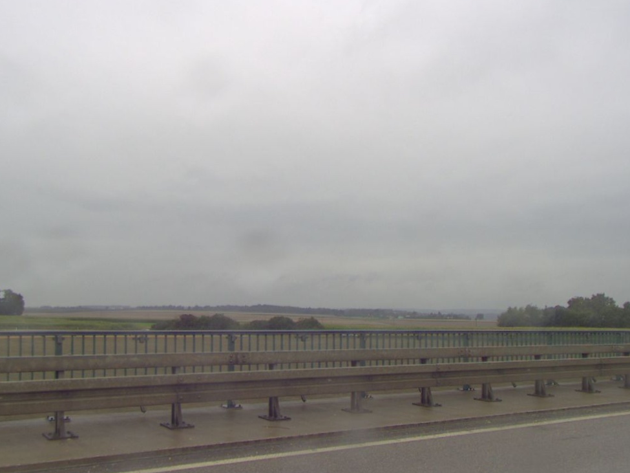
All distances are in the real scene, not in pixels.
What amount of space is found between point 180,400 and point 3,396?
2.58m

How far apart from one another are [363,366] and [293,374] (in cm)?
108

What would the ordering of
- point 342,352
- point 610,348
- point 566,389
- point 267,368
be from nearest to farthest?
point 267,368
point 342,352
point 566,389
point 610,348

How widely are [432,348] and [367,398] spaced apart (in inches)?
47.7

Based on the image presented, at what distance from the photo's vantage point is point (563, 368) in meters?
11.0

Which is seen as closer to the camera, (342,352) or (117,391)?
(117,391)

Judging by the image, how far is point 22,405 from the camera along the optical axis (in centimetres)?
571

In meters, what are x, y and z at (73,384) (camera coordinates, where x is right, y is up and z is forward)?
(-2.44, -1.42, 6.11)

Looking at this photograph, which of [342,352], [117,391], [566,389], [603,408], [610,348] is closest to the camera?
[117,391]

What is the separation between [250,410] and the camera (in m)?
7.64

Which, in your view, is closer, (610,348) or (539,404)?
(539,404)

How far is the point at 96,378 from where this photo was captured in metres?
6.19

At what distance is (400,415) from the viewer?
25.9ft

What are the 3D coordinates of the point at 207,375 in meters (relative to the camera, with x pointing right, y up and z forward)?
(-1.21, -1.49, 6.97)

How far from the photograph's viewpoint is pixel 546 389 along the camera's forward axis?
35.0 feet

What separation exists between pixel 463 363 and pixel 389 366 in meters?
1.61

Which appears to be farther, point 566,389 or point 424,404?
point 566,389

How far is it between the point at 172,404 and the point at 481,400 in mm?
4713

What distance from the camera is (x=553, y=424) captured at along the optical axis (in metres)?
8.08

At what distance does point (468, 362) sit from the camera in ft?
31.6

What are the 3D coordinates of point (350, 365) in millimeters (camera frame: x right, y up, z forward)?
(445, -1601, 8231)

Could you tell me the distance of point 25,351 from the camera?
677 cm

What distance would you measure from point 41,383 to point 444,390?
6.51 m
